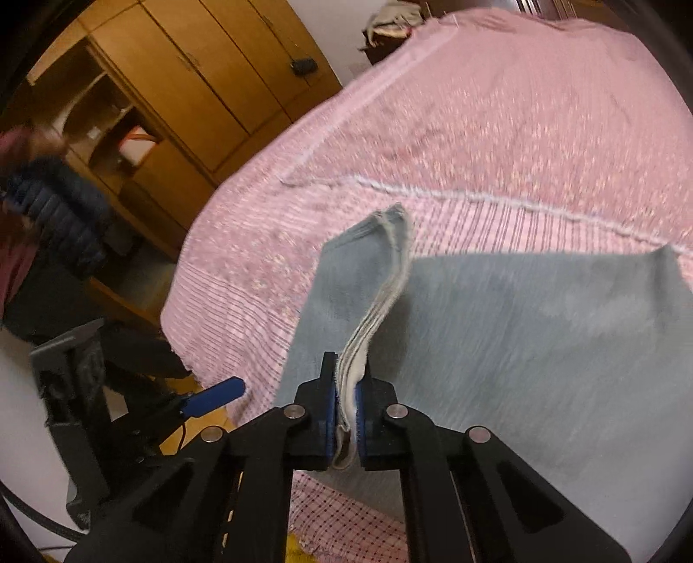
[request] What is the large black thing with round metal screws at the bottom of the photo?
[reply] A gripper
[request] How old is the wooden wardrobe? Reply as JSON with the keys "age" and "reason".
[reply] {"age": null, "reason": "The photo can't show how old the wardrobe is."}
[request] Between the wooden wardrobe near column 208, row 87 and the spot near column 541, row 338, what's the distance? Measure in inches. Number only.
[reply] 77.9
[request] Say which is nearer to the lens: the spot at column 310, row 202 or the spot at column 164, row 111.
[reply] spot at column 310, row 202
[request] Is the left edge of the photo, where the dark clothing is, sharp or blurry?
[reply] Blurry
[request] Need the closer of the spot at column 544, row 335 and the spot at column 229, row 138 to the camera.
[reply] spot at column 544, row 335
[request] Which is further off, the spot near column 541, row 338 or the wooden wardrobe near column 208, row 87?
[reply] wooden wardrobe
